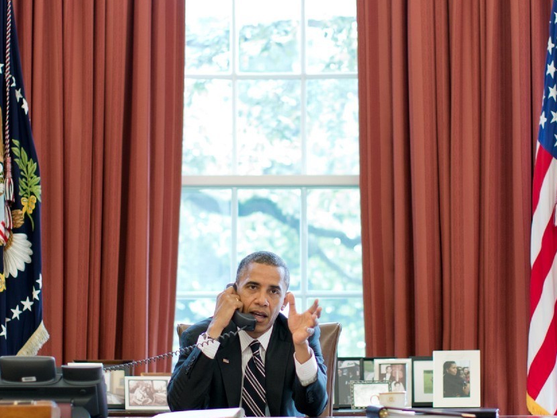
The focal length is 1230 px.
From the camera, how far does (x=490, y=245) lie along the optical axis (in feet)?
17.1

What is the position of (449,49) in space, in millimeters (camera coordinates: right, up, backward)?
(749, 697, -5372)

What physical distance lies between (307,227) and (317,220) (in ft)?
0.18

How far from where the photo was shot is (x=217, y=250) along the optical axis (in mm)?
5567

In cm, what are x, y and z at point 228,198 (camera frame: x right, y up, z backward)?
(-23, 5, -561)

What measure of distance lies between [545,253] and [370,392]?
909mm

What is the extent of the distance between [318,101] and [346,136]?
210 millimetres

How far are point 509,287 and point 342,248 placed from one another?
2.56ft

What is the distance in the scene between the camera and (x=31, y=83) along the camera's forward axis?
526cm

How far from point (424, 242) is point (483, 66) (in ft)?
2.66

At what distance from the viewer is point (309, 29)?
5.68m

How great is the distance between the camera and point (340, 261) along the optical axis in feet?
18.3

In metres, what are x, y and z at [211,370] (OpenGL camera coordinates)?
(-0.23, -0.55, -4.16)

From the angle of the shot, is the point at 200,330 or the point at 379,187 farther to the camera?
the point at 379,187

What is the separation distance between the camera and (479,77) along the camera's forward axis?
5339mm

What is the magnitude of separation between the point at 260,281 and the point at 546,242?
1394mm

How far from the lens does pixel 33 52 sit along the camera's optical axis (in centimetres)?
527

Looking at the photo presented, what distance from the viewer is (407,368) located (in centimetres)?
473

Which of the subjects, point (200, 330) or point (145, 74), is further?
point (145, 74)

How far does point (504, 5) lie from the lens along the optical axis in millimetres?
5375
